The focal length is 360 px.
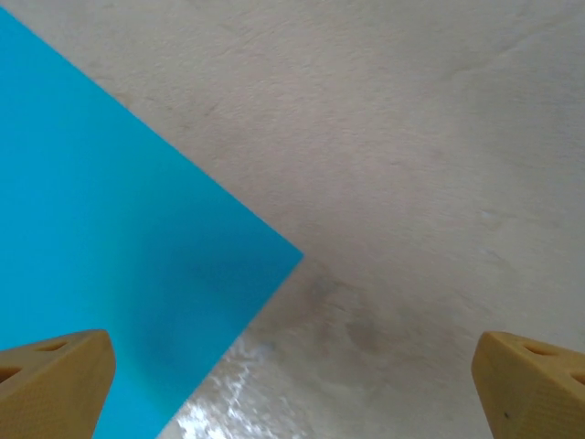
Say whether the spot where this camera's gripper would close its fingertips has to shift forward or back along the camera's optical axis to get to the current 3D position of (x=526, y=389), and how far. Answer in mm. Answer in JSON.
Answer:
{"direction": "back", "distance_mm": 20}

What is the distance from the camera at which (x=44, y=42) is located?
0.133 metres

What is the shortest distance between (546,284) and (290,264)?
0.276ft

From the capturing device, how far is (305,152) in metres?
0.124

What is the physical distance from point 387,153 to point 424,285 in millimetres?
46

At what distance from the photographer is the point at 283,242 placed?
0.122m

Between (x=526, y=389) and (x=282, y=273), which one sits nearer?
(x=526, y=389)

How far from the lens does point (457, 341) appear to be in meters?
0.117

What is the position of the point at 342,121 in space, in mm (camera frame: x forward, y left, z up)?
(124, -18, 33)

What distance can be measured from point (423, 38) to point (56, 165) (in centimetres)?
13.8

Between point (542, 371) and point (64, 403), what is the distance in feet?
0.323

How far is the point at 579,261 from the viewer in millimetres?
117

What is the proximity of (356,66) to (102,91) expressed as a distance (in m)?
0.092

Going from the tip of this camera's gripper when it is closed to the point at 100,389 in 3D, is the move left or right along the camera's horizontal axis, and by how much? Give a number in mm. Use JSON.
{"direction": "left", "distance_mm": 48}

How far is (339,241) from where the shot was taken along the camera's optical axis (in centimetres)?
12.1

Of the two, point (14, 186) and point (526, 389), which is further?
point (14, 186)

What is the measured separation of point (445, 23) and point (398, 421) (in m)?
0.136

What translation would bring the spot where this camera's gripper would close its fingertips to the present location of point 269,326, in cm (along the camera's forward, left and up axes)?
(2.7, 0.8, -0.2)

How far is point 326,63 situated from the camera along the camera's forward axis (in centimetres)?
12.6

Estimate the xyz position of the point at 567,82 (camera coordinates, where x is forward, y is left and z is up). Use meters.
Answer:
(0.121, -0.094, 0.046)

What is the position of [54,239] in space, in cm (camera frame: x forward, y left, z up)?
(12.6, 8.4, -0.8)

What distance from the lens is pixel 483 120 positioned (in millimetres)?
122

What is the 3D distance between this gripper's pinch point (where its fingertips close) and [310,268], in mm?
33

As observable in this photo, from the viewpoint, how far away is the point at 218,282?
12.2 cm
